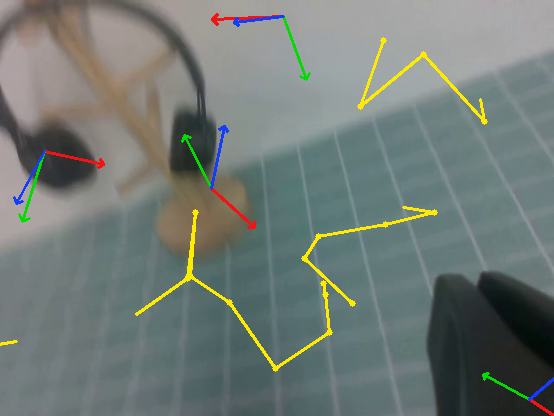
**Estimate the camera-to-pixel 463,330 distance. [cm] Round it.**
Roughly 9cm

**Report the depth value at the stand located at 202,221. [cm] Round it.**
Roughly 46cm

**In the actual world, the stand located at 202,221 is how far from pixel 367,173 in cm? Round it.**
Roughly 15cm

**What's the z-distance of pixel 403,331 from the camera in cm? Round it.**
Roughly 36cm

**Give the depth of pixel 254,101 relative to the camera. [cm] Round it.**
Roughly 52cm

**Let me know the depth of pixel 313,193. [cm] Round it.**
Roughly 45cm

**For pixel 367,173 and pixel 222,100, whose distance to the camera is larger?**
Pixel 222,100

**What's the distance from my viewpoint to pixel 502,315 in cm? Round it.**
Roughly 9cm

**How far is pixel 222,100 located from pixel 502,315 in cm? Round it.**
Roughly 46cm

